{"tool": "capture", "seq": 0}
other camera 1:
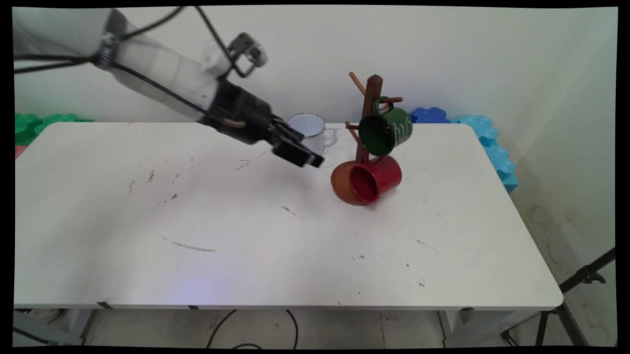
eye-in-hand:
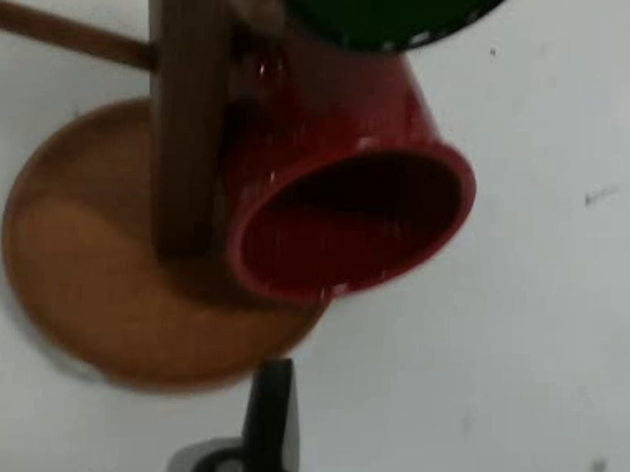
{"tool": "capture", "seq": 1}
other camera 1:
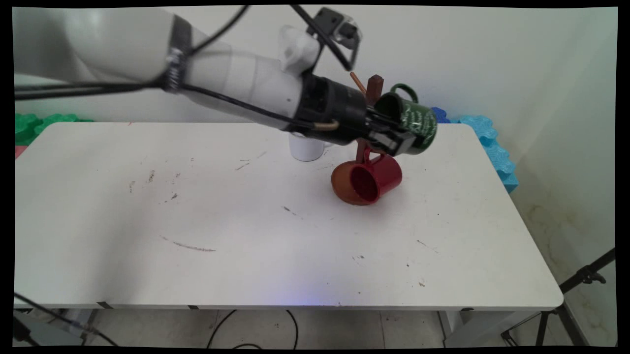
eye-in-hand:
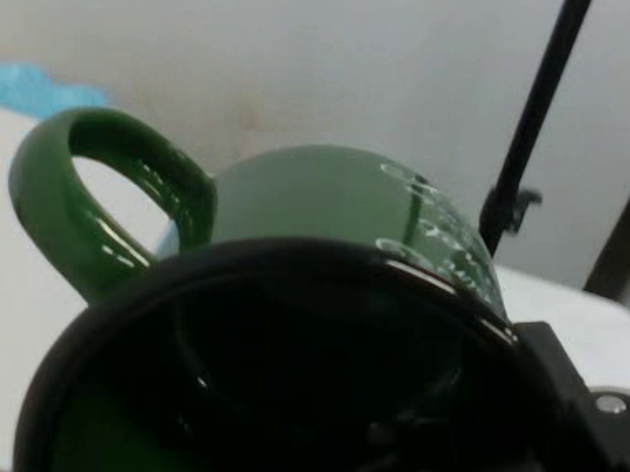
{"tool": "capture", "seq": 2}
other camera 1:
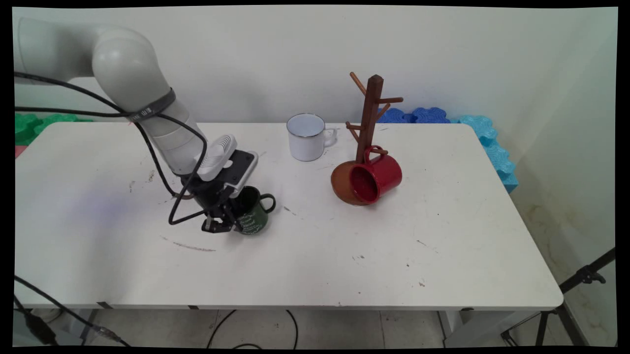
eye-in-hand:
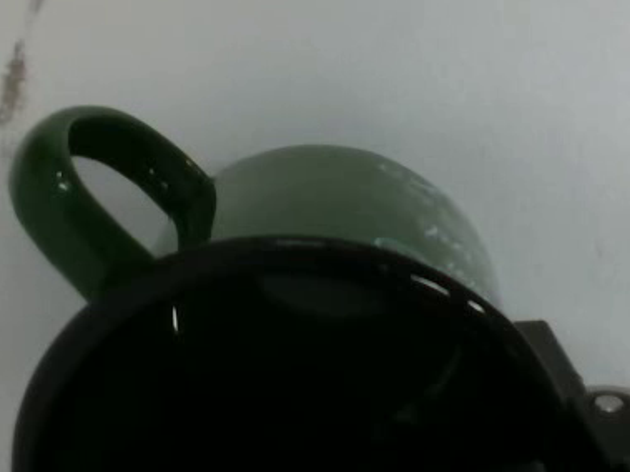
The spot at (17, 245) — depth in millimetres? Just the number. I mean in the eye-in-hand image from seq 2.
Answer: 254
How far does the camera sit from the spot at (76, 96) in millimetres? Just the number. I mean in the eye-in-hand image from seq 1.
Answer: 850
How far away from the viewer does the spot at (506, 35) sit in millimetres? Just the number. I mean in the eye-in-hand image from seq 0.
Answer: 550
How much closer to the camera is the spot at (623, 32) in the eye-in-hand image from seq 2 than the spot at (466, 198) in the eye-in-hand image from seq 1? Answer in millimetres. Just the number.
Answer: 956
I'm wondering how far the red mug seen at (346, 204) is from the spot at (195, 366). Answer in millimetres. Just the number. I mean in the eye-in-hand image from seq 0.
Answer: 93
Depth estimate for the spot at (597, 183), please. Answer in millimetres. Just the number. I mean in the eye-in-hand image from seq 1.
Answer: 1125
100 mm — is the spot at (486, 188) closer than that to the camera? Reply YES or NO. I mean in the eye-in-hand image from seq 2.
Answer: NO.
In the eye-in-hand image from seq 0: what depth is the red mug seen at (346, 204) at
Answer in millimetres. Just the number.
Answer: 426
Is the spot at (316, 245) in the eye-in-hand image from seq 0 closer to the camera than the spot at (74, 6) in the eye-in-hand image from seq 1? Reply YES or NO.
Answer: YES.
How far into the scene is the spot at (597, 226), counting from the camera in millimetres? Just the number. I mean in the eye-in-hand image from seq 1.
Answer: 1168
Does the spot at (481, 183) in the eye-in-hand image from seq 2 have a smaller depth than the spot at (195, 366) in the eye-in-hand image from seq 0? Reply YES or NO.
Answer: YES.
